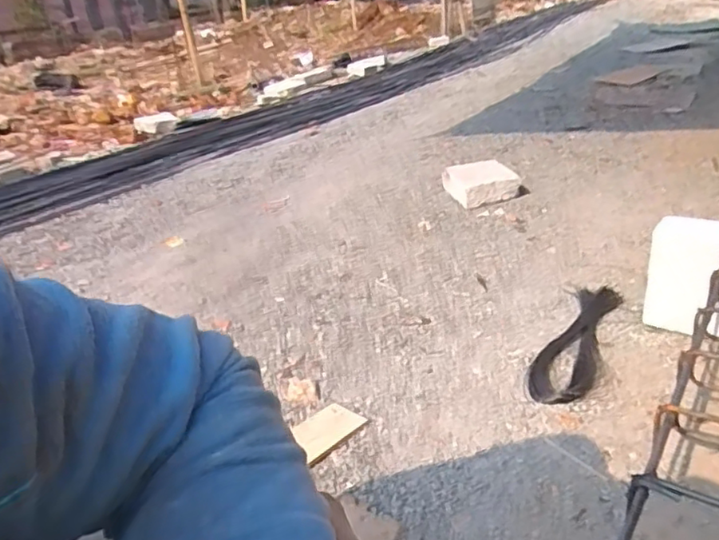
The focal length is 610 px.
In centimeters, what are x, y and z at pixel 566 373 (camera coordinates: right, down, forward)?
(36.8, 18.4, 108.7)

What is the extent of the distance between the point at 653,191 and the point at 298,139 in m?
1.641

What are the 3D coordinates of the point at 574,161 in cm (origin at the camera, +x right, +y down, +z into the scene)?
(79.2, -39.9, 224.9)

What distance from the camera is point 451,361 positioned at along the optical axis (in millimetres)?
1178

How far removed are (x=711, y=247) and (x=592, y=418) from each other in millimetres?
411

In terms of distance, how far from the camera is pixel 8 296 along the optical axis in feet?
0.684

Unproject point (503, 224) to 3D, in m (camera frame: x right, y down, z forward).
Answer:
(0.414, -0.129, 1.749)

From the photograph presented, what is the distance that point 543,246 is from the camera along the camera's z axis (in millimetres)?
1600

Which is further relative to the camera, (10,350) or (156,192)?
(156,192)

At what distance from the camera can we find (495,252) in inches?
62.34

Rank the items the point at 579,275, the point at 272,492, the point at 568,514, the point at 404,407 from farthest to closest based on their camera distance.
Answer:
1. the point at 579,275
2. the point at 404,407
3. the point at 568,514
4. the point at 272,492

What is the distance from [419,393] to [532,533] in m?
0.342

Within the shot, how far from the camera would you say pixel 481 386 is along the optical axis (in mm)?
1097

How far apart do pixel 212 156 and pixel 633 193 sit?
1810mm

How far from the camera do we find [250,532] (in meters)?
0.239

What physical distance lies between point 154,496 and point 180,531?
0.020 meters

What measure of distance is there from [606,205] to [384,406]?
1113 millimetres

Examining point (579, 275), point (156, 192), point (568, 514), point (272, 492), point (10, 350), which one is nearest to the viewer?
point (10, 350)

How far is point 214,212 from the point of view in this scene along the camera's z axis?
6.995 ft

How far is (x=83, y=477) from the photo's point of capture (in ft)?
0.754

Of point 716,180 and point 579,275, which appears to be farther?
point 716,180

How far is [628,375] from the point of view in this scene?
1.090 meters

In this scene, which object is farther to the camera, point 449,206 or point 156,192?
point 156,192
